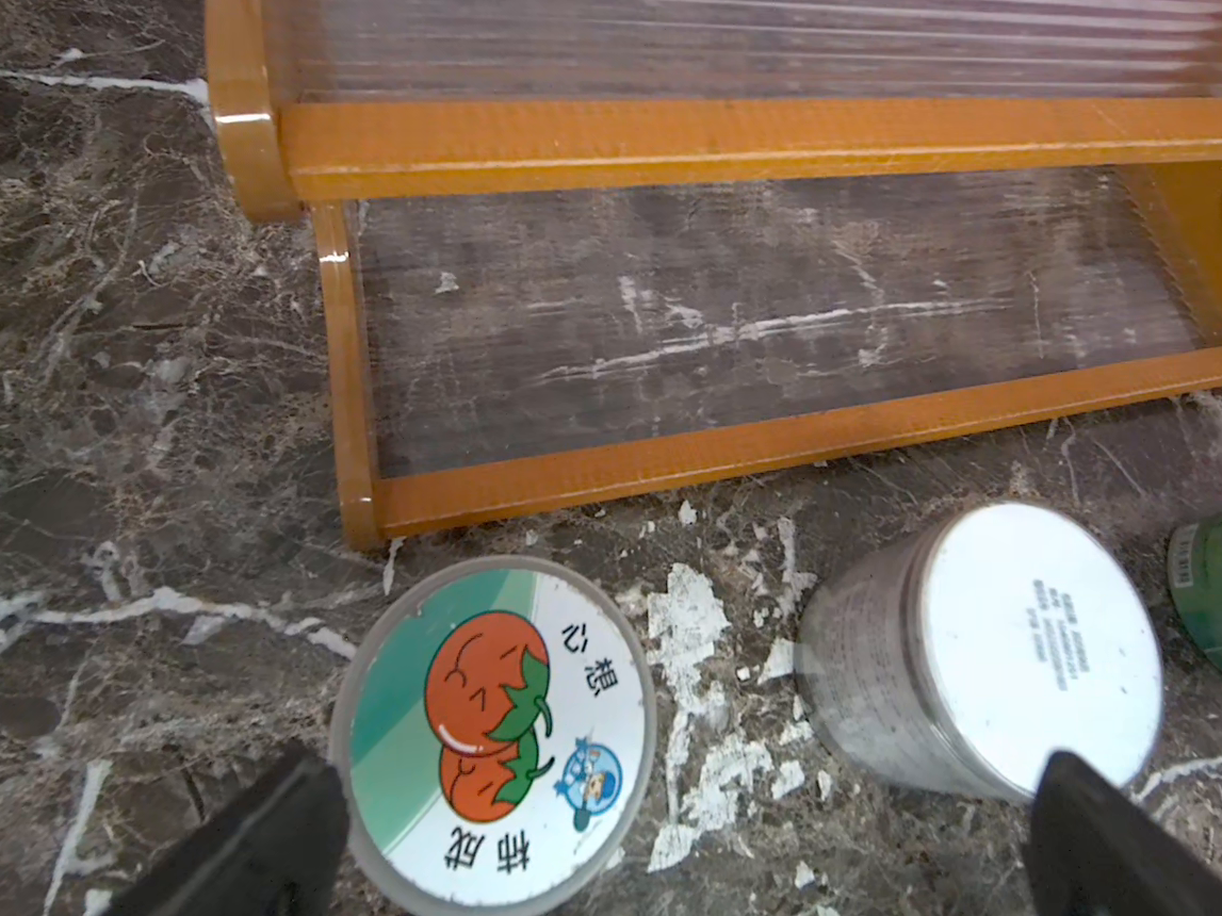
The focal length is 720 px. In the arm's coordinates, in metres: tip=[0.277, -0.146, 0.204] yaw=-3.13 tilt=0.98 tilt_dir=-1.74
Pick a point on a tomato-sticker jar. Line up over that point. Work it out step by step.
Tomato-sticker jar: at (493, 714)
Going straight down, the gripper lands at: (578, 786)
Error right in the image ≈ -0.023 m
Error up in the image ≈ 0.015 m
Image right, in the arm's axes = (cos(yaw), sin(yaw)) = (cos(-3.13), sin(-3.13)) = (-1.000, -0.012)
Image up, in the arm's axes = (-sin(yaw), cos(yaw)) = (0.012, -1.000)
Move = error right × image right + error up × image up = -0.023 × (-1.000, -0.012) + 0.015 × (0.012, -1.000) = (0.023, -0.015) m
New position = tip + move = (0.277, -0.146) + (0.023, -0.015) = (0.300, -0.161) m
Distance to move = √(0.023² + (-0.015)²) = 0.027 m
Lined up before the move (within 0.02 m)? 0.027 ≥ 0.02, so no
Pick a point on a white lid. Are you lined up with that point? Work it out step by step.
White lid: at (1040, 647)
Going straight down, the gripper lands at: (578, 786)
Error right in the image ≈ 0.137 m
Error up in the image ≈ 0.034 m
Image right, in the arm's axes = (cos(yaw), sin(yaw)) = (cos(-3.13), sin(-3.13)) = (-1.000, -0.012)
Image up, in the arm's axes = (-sin(yaw), cos(yaw)) = (0.012, -1.000)
Move = error right × image right + error up × image up = 0.137 × (-1.000, -0.012) + 0.034 × (0.012, -1.000) = (-0.137, -0.036) m
New position = tip + move = (0.277, -0.146) + (-0.137, -0.036) = (0.140, -0.182) m
Distance to move = √((-0.137)² + (-0.036)²) = 0.142 m
Lined up (within 0.02 m)? 0.142 ≥ 0.02, so no
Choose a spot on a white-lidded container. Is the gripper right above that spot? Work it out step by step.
White-lidded container: at (976, 656)
Going straight down, the gripper lands at: (578, 786)
Error right in the image ≈ 0.114 m
Error up in the image ≈ 0.032 m
Image right, in the arm's axes = (cos(yaw), sin(yaw)) = (cos(-3.13), sin(-3.13)) = (-1.000, -0.012)
Image up, in the arm's axes = (-sin(yaw), cos(yaw)) = (0.012, -1.000)
Move = error right × image right + error up × image up = 0.114 × (-1.000, -0.012) + 0.032 × (0.012, -1.000) = (-0.114, -0.033) m
New position = tip + move = (0.277, -0.146) + (-0.114, -0.033) = (0.163, -0.179) m
Distance to move = √((-0.114)² + (-0.033)²) = 0.119 m
Lined up (within 0.02 m)? 0.119 ≥ 0.02, so no
